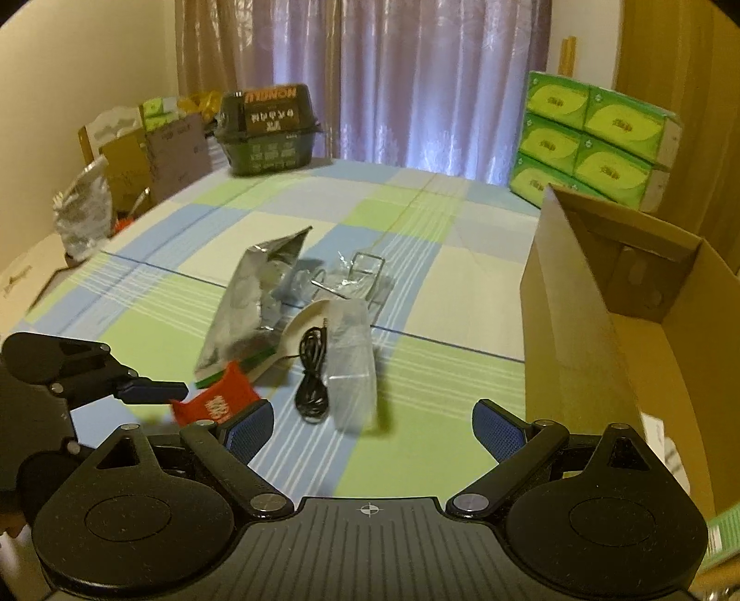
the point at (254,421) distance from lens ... 10.7 centimetres
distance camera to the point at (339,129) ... 137.8 centimetres
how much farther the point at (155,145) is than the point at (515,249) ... 50.0 centimetres
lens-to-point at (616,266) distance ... 30.3 centimetres
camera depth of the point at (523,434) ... 9.1 centimetres
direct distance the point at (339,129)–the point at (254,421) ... 155.1 centimetres
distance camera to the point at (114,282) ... 36.4 centimetres
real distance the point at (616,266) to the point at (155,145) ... 132.1 centimetres
